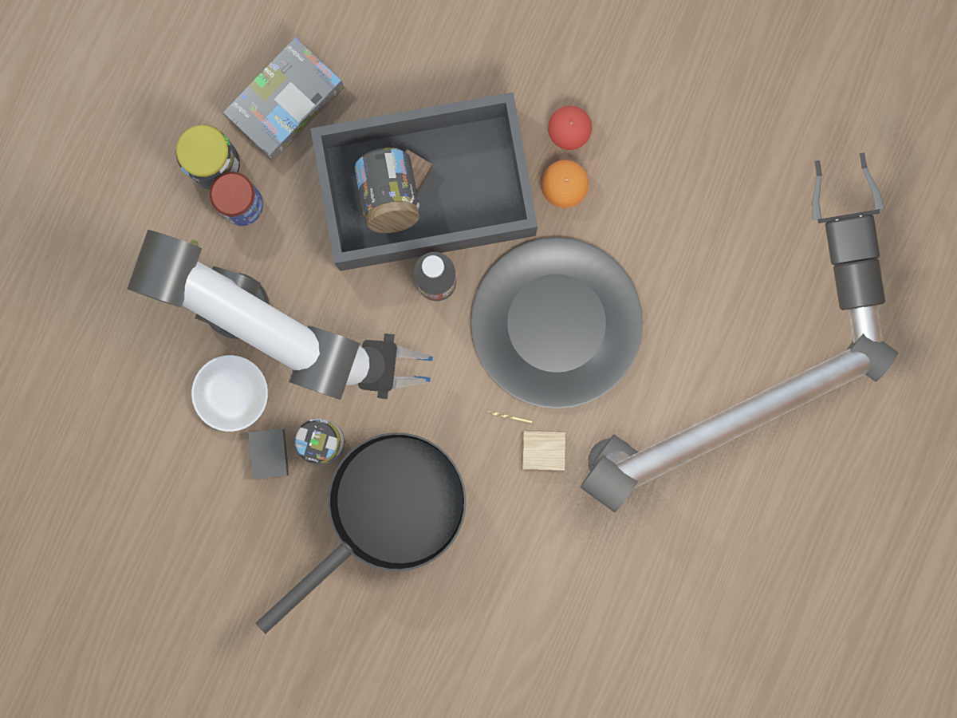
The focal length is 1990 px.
Q: More than 22 feet between the camera and the plate @ column 557, row 322? True or false?
A: false
Q: I'd like the distance from the camera to the jar @ column 206, row 155. Reply in plain English.
A: Somewhere near 9.4 feet.
Q: Which of the block @ column 544, row 451 and pixel column 167, row 266 is at the greater distance from the camera? Reply in plain English.
A: It would be the block @ column 544, row 451.
Q: From this vantage point, how far off is pixel column 202, row 384? Reply in plain English.
A: I'd estimate 9.8 feet.
Q: Using depth, how far is the block @ column 544, row 451 from the plate @ column 557, row 322? Reply in plain English.
A: Straight line: 0.6 feet.
Q: Depth estimate for pixel column 780, row 531, please. Reply in plain English.
A: It's about 9.8 feet away.
Q: Find the distance between pixel column 564, row 464 and the camera. Reply in plain English.
A: Somewhere near 9.7 feet.
Q: Measure how far pixel column 167, row 266 and the jar @ column 206, row 155 are from each other. Reply in plain English.
A: 1.3 feet
